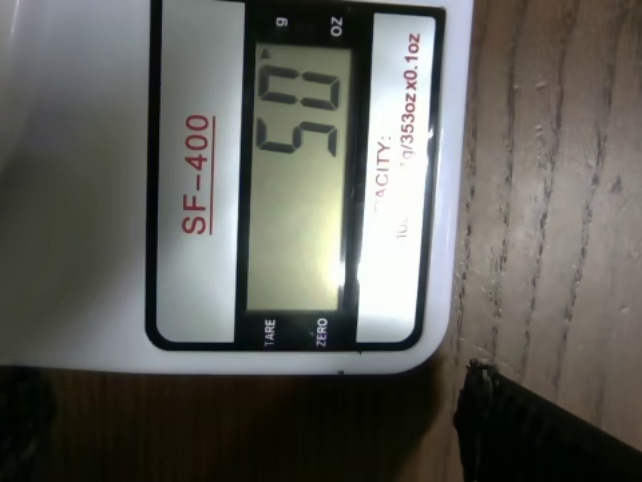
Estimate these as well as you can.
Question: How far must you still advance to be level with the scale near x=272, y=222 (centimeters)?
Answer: 0.9 centimeters.

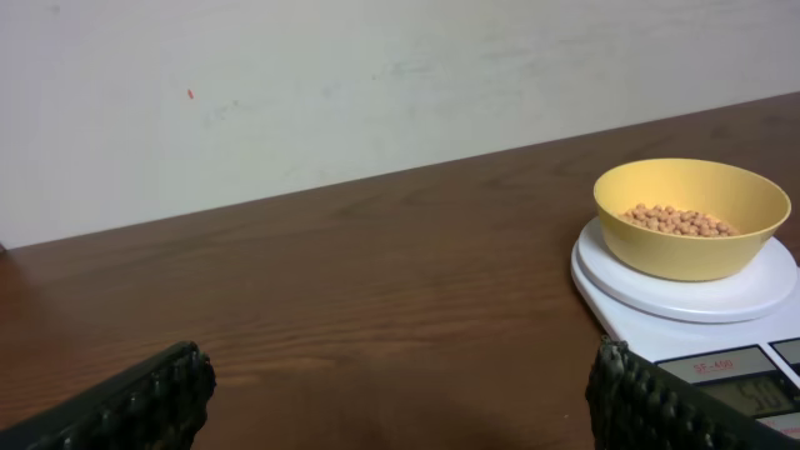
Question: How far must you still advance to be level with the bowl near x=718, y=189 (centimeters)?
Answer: 22.7 centimeters.

